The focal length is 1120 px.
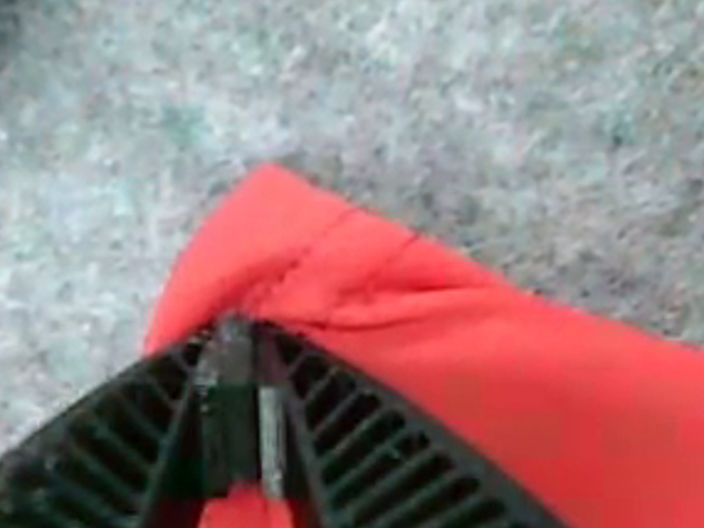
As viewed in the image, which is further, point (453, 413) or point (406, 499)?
point (453, 413)

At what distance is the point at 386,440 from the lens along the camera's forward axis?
10.7 centimetres

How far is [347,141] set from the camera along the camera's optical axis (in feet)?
0.410

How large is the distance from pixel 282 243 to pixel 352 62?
0.021 meters

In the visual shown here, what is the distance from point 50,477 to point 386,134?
0.052 meters

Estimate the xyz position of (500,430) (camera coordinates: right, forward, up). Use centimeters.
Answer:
(1.7, 13.2, -1.9)

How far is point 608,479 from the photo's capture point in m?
0.134

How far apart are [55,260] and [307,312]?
0.095ft

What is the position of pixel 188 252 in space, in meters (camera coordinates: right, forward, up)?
(-0.018, 0.126, 0.001)

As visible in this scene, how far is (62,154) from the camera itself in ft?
0.399

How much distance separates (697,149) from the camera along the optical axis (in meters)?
0.130

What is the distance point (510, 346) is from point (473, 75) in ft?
0.101

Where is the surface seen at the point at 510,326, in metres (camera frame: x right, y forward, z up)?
(0.018, 0.129, -0.007)

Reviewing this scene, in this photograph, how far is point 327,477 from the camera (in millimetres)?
102

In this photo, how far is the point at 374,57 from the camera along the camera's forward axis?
0.403 ft

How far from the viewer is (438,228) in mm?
128

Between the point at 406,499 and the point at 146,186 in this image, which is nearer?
the point at 406,499

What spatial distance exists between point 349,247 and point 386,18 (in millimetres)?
26

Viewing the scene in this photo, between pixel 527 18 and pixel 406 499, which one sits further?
pixel 527 18

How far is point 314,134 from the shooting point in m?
0.124
